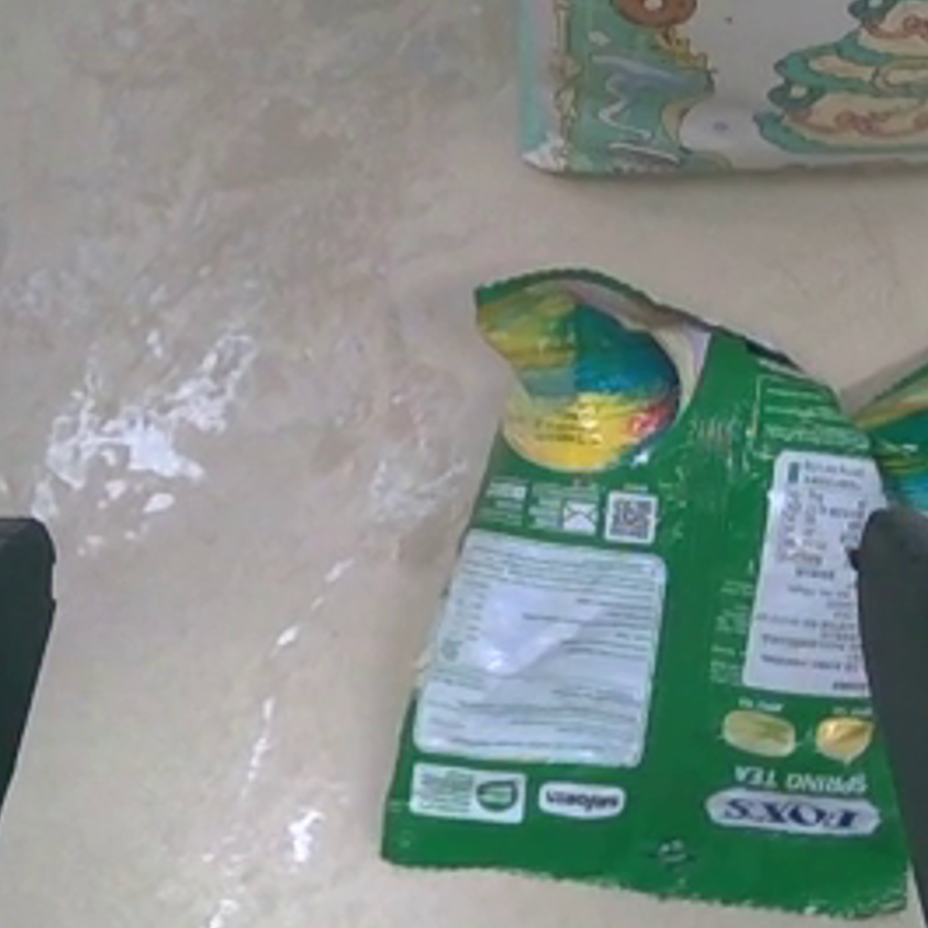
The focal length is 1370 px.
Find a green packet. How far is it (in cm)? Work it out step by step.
Pixel: (635, 716)
Edge pixels: (640, 889), (709, 326)
Apparent size = √((709 − 640)² + (889 − 326)²) = 567 px
True size ≈ 14.8 cm
Distance from the camera = focal length × true size ÷ apparent size = 1370 × 14.8 ÷ 567 = 35.8 cm
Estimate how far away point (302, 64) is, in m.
0.423
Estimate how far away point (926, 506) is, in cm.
36.3
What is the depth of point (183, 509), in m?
0.385
